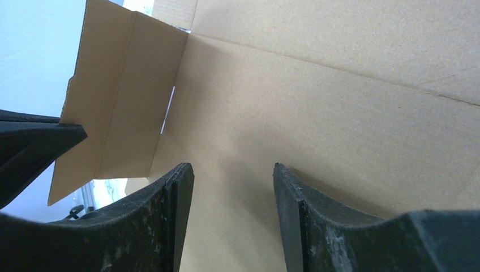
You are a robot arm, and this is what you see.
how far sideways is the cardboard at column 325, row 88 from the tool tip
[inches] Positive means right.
+2.1
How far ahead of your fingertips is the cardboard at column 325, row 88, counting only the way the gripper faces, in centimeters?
2.9
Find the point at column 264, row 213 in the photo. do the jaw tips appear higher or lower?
higher
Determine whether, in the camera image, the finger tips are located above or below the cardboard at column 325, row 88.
below
